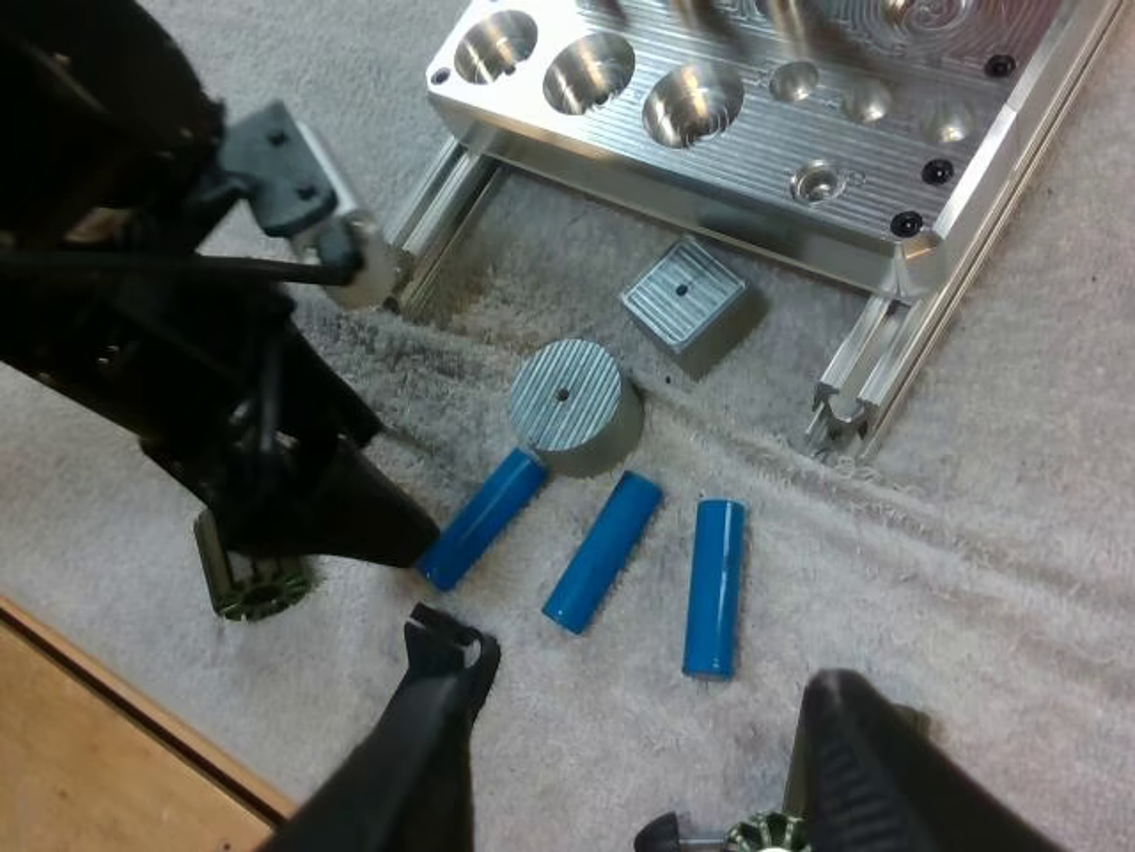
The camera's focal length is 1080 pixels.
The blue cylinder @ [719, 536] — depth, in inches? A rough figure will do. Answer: 16
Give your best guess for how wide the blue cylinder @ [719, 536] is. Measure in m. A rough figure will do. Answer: 0.02
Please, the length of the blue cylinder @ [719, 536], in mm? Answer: 64
